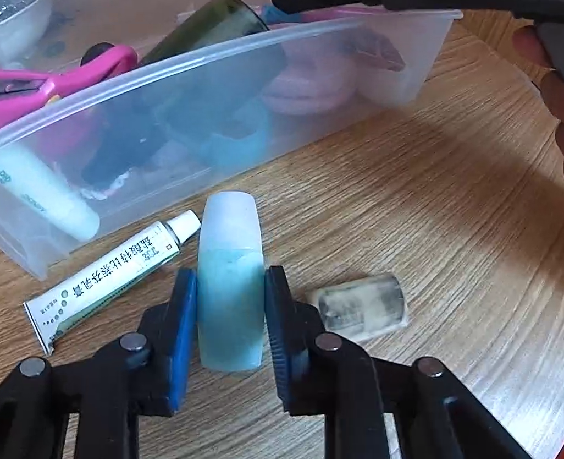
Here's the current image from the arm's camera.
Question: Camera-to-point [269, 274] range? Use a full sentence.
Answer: The z-distance from the camera to point [269, 274] is 11.5 cm.

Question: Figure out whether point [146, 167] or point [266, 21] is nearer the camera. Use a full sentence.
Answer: Between point [266, 21] and point [146, 167], the one closer to the camera is point [146, 167].

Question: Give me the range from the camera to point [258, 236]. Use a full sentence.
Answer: Point [258, 236] lies at roughly 12.8 cm from the camera.

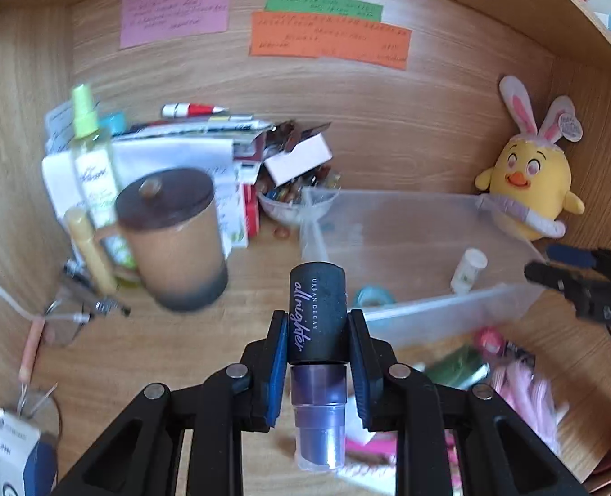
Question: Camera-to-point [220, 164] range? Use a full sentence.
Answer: The z-distance from the camera to point [220, 164] is 23.9 cm.

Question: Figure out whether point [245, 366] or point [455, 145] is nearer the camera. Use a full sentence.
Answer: Between point [455, 145] and point [245, 366], the one closer to the camera is point [245, 366].

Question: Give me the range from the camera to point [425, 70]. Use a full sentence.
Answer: Point [425, 70] lies at roughly 30.9 cm from the camera.

